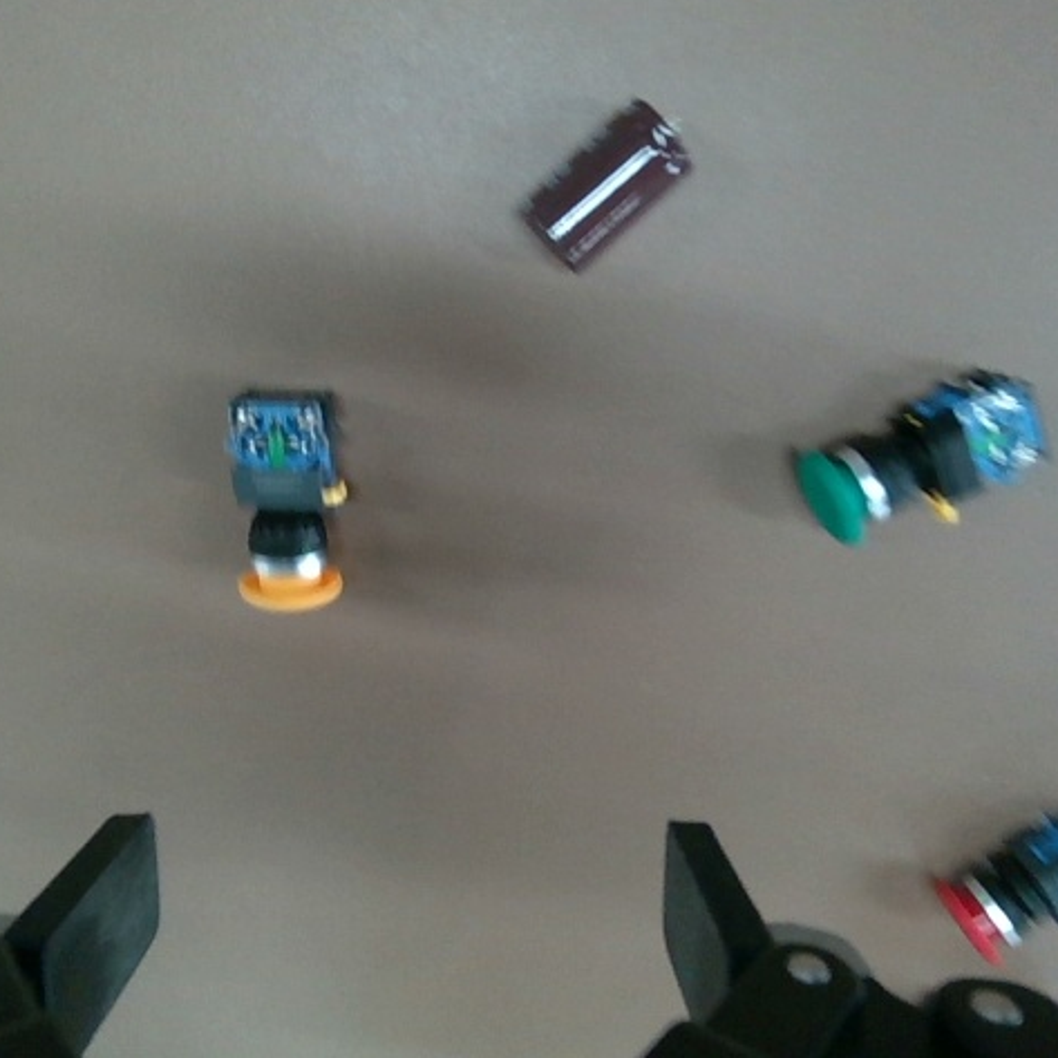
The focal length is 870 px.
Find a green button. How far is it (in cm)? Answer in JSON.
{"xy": [909, 459], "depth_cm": 31.3}
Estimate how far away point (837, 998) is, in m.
0.099
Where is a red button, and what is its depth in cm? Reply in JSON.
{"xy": [1041, 875], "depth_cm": 37.9}
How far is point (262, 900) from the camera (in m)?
0.415
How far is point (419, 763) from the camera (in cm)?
38.7
